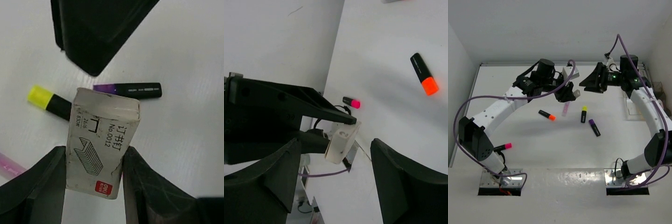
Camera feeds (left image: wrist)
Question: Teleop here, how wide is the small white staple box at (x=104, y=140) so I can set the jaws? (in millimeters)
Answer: approx. 27 millimeters

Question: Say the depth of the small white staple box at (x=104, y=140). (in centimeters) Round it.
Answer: approx. 13 centimeters

